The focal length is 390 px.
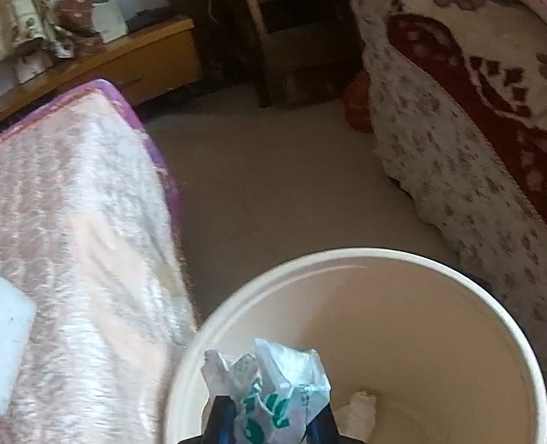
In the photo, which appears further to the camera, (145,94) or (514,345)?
(145,94)

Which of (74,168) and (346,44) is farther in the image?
(346,44)

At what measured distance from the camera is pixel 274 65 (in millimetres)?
1265

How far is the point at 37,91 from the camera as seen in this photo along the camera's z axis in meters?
1.21

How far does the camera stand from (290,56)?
1.26 metres

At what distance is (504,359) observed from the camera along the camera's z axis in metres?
0.23

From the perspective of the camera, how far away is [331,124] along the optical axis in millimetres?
1247

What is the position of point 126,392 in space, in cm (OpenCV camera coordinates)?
(-9.2, 10.2, 20.8)

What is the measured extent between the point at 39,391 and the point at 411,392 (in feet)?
1.24

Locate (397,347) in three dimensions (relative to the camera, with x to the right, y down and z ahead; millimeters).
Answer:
(124, 120, 352)

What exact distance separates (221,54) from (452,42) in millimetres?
1322

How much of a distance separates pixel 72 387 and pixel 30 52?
1.72m

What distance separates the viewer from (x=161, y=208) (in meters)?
0.62

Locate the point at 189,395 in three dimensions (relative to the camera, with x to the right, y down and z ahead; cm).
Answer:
(-6.1, 12.3, 25.2)

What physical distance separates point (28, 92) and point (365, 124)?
1228 millimetres

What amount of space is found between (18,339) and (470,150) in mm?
597

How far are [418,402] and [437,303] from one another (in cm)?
17.4

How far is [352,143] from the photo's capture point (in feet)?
3.73

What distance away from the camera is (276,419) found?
0.280 ft

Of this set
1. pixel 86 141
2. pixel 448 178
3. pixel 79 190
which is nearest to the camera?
pixel 79 190

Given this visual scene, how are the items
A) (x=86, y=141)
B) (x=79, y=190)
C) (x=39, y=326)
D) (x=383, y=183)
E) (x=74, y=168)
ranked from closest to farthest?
(x=39, y=326)
(x=79, y=190)
(x=74, y=168)
(x=86, y=141)
(x=383, y=183)

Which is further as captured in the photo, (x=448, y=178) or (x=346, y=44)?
(x=346, y=44)

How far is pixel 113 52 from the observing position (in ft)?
4.08
